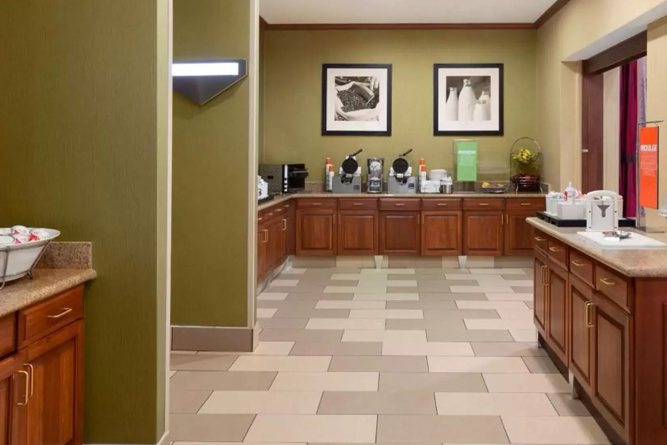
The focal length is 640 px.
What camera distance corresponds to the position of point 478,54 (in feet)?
26.0

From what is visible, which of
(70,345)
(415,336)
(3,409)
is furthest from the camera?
(415,336)

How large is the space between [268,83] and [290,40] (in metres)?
0.63

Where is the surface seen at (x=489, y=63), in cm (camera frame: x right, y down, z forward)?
(202, -206, 791)

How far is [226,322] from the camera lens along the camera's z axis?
460 cm

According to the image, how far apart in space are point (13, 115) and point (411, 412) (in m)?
2.37

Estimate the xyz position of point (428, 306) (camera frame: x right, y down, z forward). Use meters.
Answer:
(0.87, 0.75, 5.78)

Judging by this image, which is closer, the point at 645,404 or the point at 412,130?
the point at 645,404

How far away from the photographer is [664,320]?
98.6 inches

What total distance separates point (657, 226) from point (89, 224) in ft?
12.2

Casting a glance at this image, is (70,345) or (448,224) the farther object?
(448,224)

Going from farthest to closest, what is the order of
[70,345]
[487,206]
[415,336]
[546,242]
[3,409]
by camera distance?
1. [487,206]
2. [415,336]
3. [546,242]
4. [70,345]
5. [3,409]

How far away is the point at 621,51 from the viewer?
5.51m

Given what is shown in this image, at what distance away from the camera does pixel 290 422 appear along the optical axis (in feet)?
11.1

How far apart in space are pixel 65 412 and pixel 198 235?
199cm

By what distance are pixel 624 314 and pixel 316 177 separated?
5.97m

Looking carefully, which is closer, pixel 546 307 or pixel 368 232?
pixel 546 307

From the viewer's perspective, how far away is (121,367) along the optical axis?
281cm

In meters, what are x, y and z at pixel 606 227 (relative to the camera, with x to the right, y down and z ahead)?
(1.55, 0.03, 3.49)

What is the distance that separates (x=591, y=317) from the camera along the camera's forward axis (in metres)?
3.04

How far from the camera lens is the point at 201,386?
156 inches

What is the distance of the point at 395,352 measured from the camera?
4450 millimetres

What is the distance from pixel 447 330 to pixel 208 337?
5.85 ft
